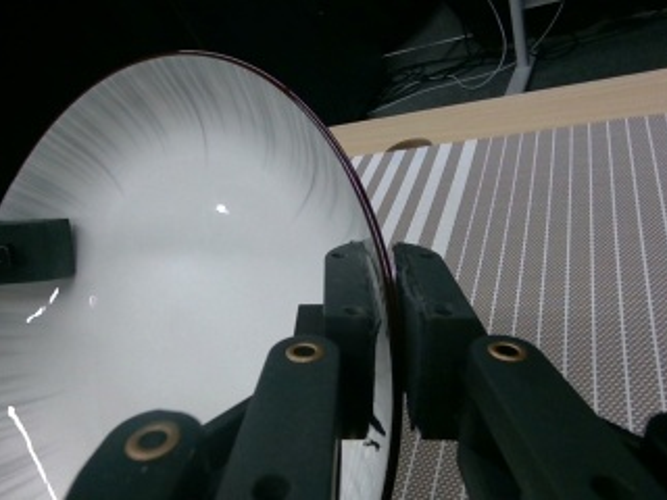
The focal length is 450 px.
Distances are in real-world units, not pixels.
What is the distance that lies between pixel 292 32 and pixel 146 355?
179.6cm

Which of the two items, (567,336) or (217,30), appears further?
(217,30)

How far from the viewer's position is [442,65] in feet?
7.125

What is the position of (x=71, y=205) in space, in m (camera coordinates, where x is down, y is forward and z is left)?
(-0.018, 0.181, 0.104)

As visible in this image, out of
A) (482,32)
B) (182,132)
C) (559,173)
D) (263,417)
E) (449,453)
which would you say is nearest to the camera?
(263,417)

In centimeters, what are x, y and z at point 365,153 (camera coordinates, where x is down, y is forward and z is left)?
(-10.0, 46.5, -3.3)

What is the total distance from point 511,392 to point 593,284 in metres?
0.224

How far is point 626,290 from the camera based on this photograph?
23.8cm

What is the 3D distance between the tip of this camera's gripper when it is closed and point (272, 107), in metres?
0.063

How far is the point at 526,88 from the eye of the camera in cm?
171.2

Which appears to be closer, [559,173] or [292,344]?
[292,344]

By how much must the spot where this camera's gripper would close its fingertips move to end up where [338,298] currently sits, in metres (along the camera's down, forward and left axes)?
(0.002, -0.032, 0.009)

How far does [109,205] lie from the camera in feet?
0.594

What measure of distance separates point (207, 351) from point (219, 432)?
0.105m

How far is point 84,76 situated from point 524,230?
137.0 cm

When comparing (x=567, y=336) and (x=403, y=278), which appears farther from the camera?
(x=567, y=336)

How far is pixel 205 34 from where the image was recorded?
4.966 feet

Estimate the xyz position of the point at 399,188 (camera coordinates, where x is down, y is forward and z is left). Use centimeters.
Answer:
(-5.3, 39.2, -5.7)

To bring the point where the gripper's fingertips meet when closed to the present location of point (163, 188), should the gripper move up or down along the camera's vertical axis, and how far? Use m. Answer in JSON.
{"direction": "up", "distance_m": 0.030}

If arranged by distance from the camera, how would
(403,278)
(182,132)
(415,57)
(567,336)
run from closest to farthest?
(403,278)
(182,132)
(567,336)
(415,57)

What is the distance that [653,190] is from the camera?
0.931 feet

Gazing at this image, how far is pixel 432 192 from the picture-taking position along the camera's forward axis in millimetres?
369

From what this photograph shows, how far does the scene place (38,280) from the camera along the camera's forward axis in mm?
175

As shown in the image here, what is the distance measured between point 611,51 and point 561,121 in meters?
1.713

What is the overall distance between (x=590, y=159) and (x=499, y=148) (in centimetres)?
7.4

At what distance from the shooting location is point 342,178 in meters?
0.115

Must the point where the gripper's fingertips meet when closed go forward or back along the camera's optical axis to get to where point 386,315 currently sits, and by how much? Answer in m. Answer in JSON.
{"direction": "back", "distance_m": 0.024}
